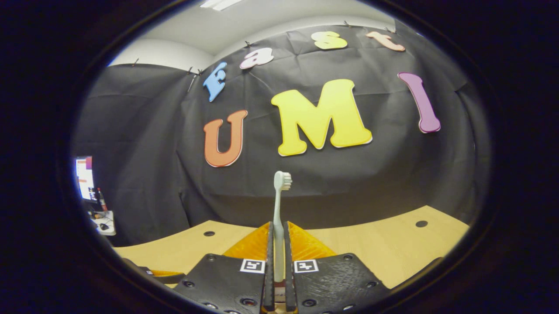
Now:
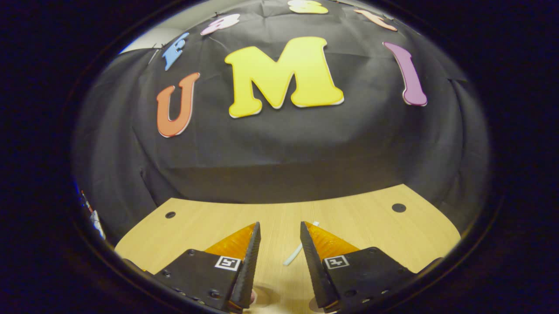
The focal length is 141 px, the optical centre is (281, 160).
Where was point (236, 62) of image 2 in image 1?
[282, 105]
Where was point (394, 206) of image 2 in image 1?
[417, 223]
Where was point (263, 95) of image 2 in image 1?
[307, 137]
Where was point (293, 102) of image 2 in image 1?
[332, 144]
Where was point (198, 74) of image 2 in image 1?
[246, 111]
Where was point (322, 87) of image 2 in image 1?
[355, 129]
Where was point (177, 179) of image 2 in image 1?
[221, 205]
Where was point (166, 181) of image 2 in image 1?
[207, 205]
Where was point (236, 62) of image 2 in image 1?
[281, 105]
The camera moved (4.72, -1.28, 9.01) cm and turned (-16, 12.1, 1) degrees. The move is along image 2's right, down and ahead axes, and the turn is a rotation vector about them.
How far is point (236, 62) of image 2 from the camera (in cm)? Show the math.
In image 1: (281, 105)
Lens distortion: too large to triangulate
Depth by eye ~ 38.1 cm
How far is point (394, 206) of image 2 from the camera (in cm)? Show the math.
In image 1: (417, 223)
Lens distortion: too large to triangulate
Depth by eye ~ 33.6 cm
